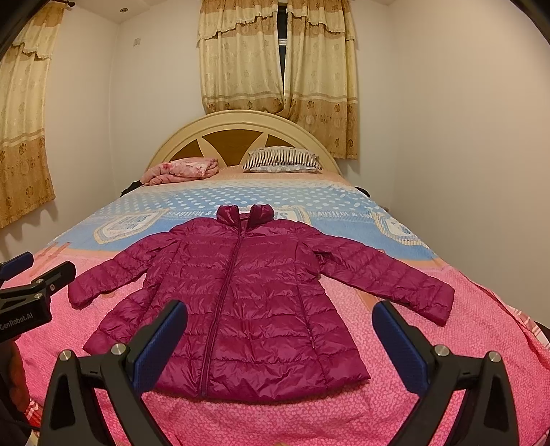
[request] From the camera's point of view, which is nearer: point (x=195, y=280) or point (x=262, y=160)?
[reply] The nearer one is point (x=195, y=280).
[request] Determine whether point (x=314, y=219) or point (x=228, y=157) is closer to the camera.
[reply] Point (x=314, y=219) is in front.
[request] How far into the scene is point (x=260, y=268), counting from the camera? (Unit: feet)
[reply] Around 1.4 feet.
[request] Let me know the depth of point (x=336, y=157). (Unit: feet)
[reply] It's 6.3 feet away.
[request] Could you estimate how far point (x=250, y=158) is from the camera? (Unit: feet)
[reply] It's roughly 5.6 feet from the lens.
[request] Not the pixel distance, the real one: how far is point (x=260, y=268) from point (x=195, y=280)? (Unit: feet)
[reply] Around 0.4 feet, point to point.
